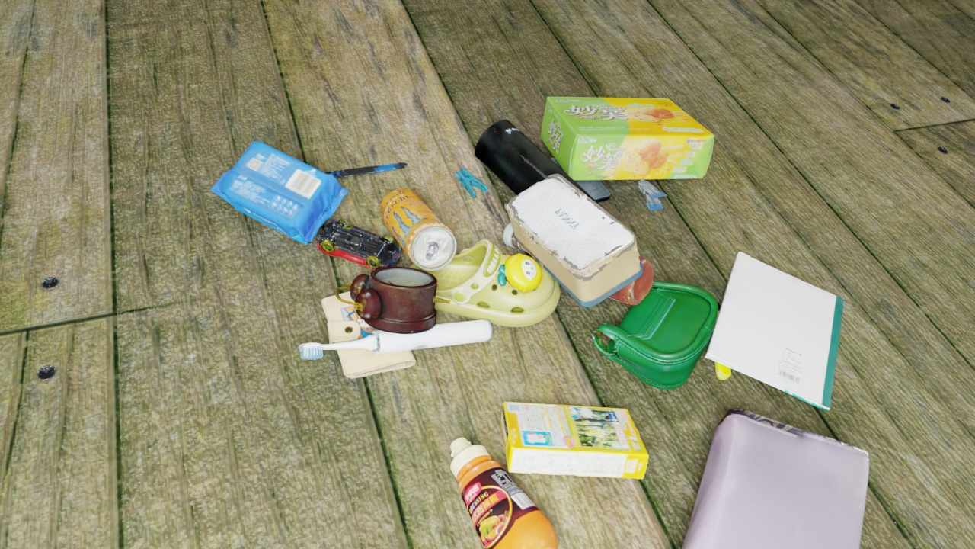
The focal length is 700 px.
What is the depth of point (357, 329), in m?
0.792
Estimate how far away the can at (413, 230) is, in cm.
85.7
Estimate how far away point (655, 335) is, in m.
0.795
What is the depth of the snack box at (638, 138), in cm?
102.7
